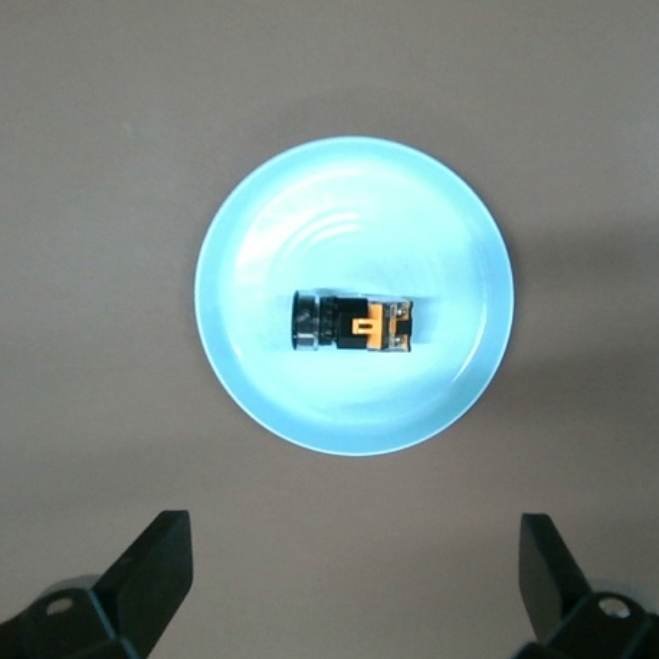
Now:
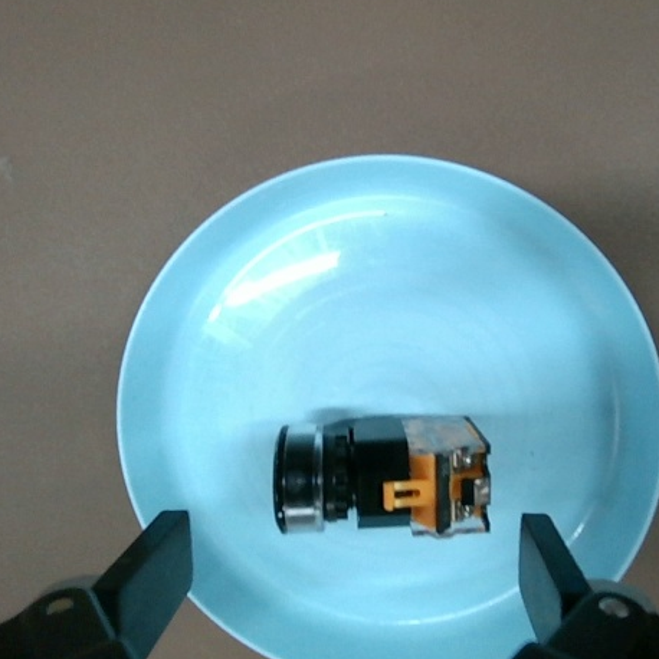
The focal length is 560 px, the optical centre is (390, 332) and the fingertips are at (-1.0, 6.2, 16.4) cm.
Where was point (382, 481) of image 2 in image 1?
[352, 318]
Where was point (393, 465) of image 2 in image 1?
[359, 309]
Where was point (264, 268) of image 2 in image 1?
[288, 201]
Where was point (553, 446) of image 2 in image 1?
[452, 317]
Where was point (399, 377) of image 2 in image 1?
[365, 272]
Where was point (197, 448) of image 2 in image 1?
[242, 309]
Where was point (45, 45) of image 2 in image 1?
[156, 51]
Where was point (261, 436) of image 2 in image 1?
[280, 303]
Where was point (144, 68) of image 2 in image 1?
[219, 71]
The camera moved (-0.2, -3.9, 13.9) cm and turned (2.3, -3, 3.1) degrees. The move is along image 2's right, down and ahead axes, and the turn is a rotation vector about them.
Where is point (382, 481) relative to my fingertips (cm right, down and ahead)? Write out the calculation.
Match in image 1: (352, 318)
Lens distortion: small
With the camera's turn undone = (352, 318) rotated by (-2.3, 3, -3.1) degrees = (381, 342)
Parallax in y = 342 - 481 = -139 px
Pixels from centre = 342 - 332 = 10 px
Depth = (focal length * move down - pixels from centre * move ahead) / parallax = (560 * (-3.9) - 10 * 13.9) / (-139) = (-2184 - 139) / (-139) = -2323 / (-139) = 16.7 cm
Right of the camera = (x - centre x) * depth / focal length = (382 - 390) * 16.7 / 560 = -0.2 cm
Down from the camera = (y - centre y) * depth / focal length = (481 - 332) * 16.7 / 560 = 4.4 cm
From the fingertips = (right, down, depth) - fingertips = (-0.2, 4.4, 16.7) - (-1.0, 6.2, 16.4) = (0.8, -1.8, 0.3) cm
Between the fingers? maybe
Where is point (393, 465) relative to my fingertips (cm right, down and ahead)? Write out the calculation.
Match in image 1: (359, 309)
Lens distortion: small
With the camera's turn undone = (359, 309) rotated by (-2.3, 3, -3.1) degrees = (388, 332)
Parallax in y = 332 - 465 = -133 px
Pixels from centre = 332 - 332 = 0 px
Depth = (focal length * move down - pixels from centre * move ahead) / parallax = (560 * (-3.9) - 0 * 13.9) / (-133) = (-2184 - 0) / (-133) = -2184 / (-133) = 16.4 cm
Right of the camera = (x - centre x) * depth / focal length = (393 - 390) * 16.4 / 560 = 0.1 cm
Down from the camera = (y - centre y) * depth / focal length = (465 - 332) * 16.4 / 560 = 3.9 cm
From the fingertips = (right, down, depth) - fingertips = (0.1, 3.9, 16.4) - (-1.0, 6.2, 16.4) = (1.1, -2.3, 0.0) cm
Between the fingers? no
